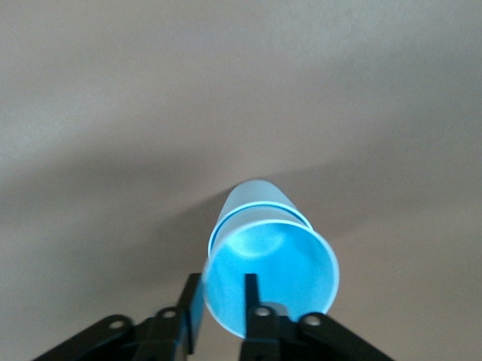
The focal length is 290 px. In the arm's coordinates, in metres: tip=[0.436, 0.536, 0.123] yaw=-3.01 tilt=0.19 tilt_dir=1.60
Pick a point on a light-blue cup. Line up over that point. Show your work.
Light-blue cup: pixel (271, 274)
Spot straight below the gripper: (232, 208)
Error right in the picture ≈ 0.032 m
Error up in the picture ≈ -0.028 m
Picture right, in the arm's axes = (cos(yaw), sin(yaw)) = (cos(-3.01), sin(-3.01)) = (-0.991, -0.131)
Picture up, in the arm's axes = (-sin(yaw), cos(yaw)) = (0.131, -0.991)
Move = error right × picture right + error up × picture up = 0.032 × (-0.991, -0.131) + (-0.028) × (0.131, -0.991) = (-0.035, 0.024) m
Target = tip + move = (0.436, 0.536) + (-0.035, 0.024) = (0.401, 0.560) m
Distance to move = √((-0.035)² + 0.024²) = 0.042 m
Already lined up (within 0.02 m)? 0.042 ≥ 0.02, so no
